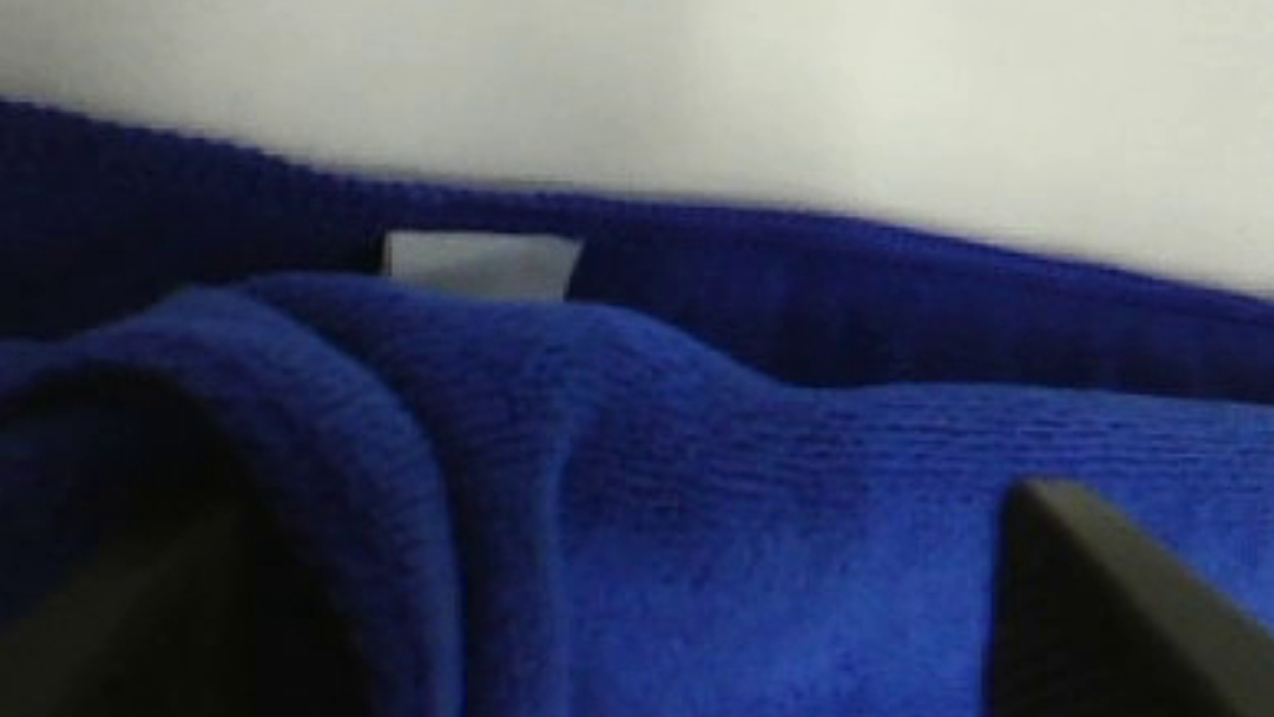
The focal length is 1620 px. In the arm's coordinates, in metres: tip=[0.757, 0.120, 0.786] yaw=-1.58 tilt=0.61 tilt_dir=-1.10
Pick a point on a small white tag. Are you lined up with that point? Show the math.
Small white tag: at (478, 258)
Spot straight below the gripper: (515, 546)
Offset right in the image ≈ 0.018 m (as if seen from straight overhead; perspective puts the point's pixel left of the landing spot)
Offset up in the image ≈ 0.017 m
Image right, in the arm's axes = (cos(yaw), sin(yaw)) = (cos(-1.58), sin(-1.58)) = (-0.009, -1.000)
Image up, in the arm's axes = (-sin(yaw), cos(yaw)) = (1.000, -0.009)
Move = offset right · image right + offset up · image up = 0.018 · (-0.009, -1.000) + 0.017 · (1.000, -0.009) = (0.017, -0.018) m
Target = tip + move = (0.757, 0.120) + (0.017, -0.018) = (0.774, 0.102) m
Length of the move = √(0.017² + (-0.018)²) = 0.025 m
Lined up (within 0.02 m)? 0.025 ≥ 0.02, so no
